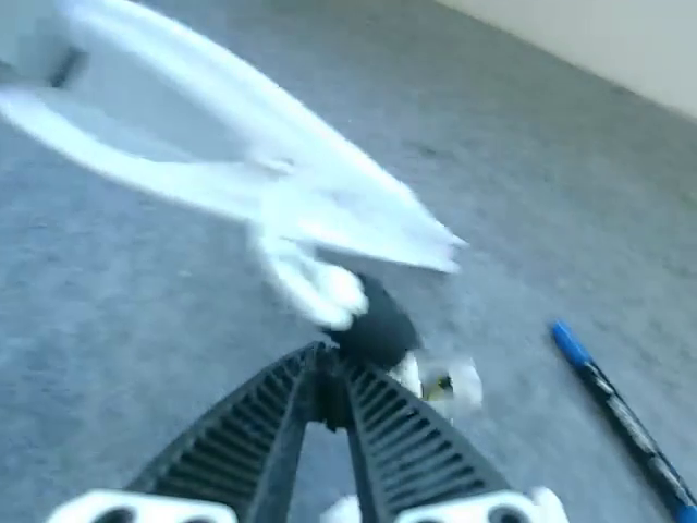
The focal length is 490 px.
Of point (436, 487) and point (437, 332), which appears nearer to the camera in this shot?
point (436, 487)

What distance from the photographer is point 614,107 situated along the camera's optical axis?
1.313 feet

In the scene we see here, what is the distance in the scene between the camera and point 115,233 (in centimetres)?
29.5

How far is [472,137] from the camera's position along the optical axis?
36.8 centimetres

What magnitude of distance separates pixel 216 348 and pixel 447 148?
0.708 ft

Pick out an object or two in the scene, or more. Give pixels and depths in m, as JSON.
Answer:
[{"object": "blue pen", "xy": [622, 413], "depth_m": 0.223}]

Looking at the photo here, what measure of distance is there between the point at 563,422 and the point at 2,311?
28.9cm

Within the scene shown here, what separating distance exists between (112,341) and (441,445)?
8.39 inches

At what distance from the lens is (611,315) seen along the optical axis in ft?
0.875

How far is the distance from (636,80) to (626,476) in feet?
1.127

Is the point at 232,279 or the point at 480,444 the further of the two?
the point at 232,279

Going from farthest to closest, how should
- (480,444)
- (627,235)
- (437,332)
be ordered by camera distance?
(627,235)
(437,332)
(480,444)

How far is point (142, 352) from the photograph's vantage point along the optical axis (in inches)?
9.73

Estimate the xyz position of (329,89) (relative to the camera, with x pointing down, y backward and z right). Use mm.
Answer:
(-141, -404, -27)

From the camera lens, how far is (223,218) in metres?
0.305

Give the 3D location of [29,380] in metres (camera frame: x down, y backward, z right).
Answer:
(0.057, -0.236, -0.159)

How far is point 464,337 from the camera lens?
0.256 m

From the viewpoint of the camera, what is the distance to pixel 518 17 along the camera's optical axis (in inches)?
18.45
